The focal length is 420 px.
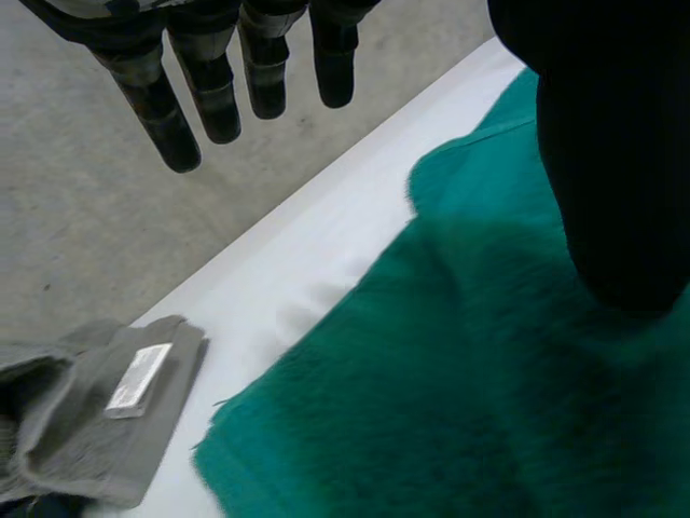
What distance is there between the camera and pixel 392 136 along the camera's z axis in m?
0.57

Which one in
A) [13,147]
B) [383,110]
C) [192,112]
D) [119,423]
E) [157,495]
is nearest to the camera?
[157,495]

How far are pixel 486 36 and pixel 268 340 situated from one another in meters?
0.82

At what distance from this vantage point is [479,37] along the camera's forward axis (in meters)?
0.82

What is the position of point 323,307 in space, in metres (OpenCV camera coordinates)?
(-0.013, 0.027, 0.254)

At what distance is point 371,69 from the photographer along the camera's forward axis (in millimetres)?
715

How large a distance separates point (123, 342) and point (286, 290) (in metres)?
0.15

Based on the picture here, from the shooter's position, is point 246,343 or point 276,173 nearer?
point 246,343

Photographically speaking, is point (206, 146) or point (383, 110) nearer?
point (206, 146)

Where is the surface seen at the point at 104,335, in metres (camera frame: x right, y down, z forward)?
(-0.212, 0.063, 0.368)

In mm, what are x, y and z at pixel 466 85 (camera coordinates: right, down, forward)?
(158, -233, 555)

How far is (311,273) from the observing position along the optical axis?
311 mm

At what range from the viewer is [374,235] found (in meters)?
0.30

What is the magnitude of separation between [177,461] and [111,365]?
11.9 centimetres

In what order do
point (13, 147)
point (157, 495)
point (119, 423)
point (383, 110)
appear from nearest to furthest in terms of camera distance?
point (157, 495), point (119, 423), point (13, 147), point (383, 110)

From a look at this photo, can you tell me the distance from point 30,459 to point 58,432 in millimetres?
20

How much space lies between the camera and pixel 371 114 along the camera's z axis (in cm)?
72.2

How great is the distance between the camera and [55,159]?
51.3 cm

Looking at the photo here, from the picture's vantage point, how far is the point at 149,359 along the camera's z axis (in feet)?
0.83

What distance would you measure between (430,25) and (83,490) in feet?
2.74

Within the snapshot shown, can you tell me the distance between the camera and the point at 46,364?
0.23 meters

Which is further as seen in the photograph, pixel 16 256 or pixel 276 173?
pixel 276 173

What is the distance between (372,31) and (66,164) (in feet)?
1.68
